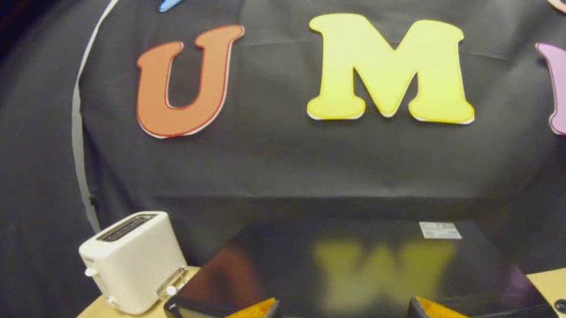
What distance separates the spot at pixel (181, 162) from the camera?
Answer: 23.0 in from the camera.
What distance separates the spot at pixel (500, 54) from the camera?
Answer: 15.6 in from the camera.
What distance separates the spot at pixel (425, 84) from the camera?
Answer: 18.3 in from the camera.
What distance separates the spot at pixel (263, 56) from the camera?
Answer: 21.4 in from the camera.
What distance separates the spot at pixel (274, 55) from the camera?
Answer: 21.2 in from the camera.
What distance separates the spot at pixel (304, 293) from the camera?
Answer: 7.1 in from the camera.
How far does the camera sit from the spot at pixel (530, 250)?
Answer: 14.9 in from the camera.
